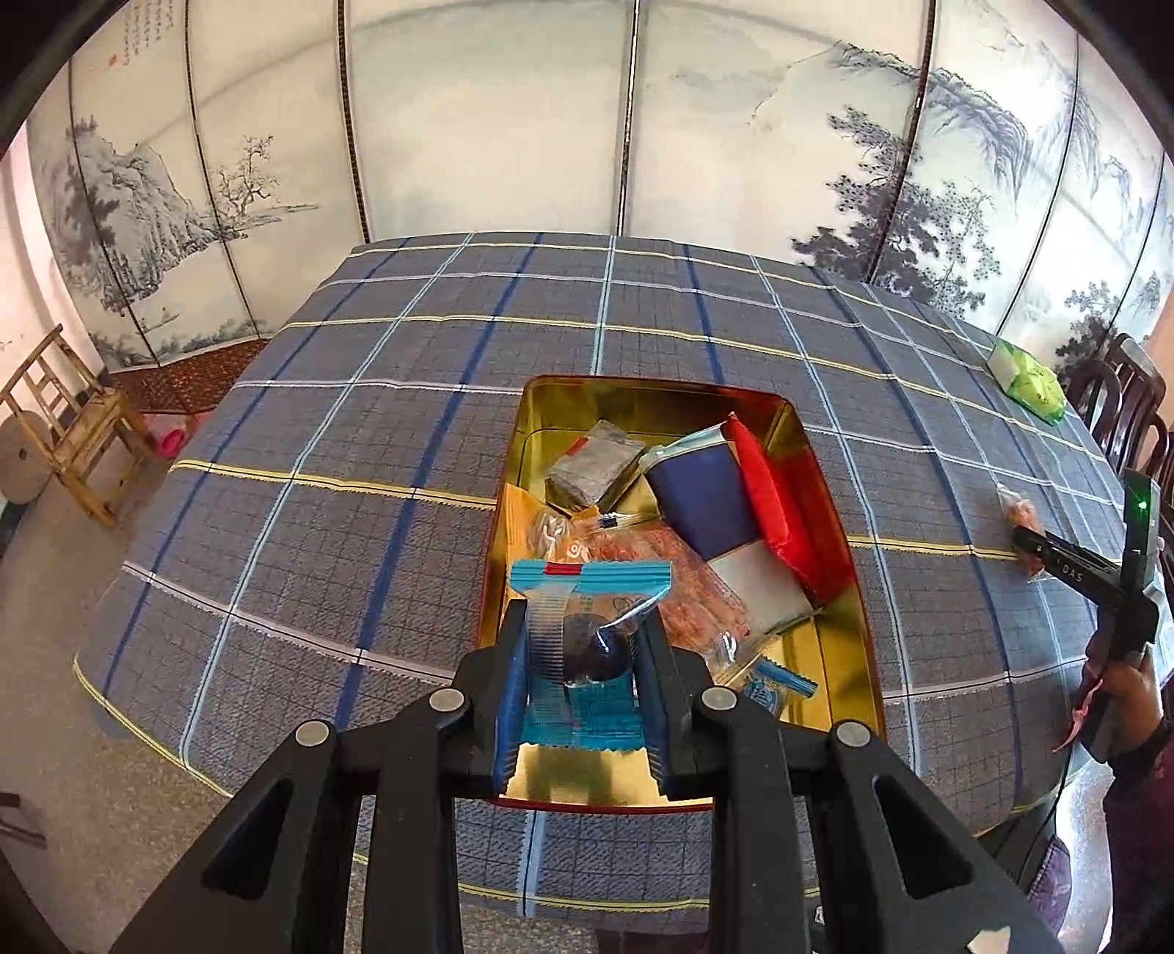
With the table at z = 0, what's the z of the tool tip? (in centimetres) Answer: 9.6
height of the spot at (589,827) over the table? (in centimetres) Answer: 0.0
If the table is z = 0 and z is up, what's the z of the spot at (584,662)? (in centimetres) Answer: 11.4
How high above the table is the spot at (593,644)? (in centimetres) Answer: 11.7
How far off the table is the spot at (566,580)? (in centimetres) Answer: 11.9
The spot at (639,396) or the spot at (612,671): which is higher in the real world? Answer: spot at (612,671)
